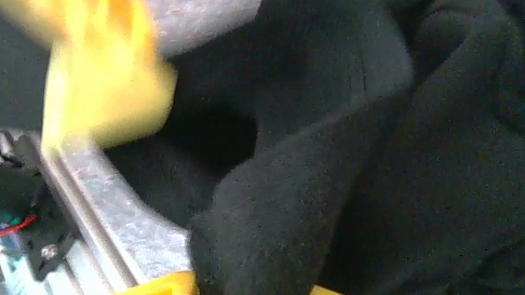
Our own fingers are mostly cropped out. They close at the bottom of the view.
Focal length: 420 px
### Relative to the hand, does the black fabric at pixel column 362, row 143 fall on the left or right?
Right.

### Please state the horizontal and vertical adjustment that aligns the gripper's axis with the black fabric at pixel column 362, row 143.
0.028 metres right; 0.032 metres up.

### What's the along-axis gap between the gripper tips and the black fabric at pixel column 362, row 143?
0.008 metres.

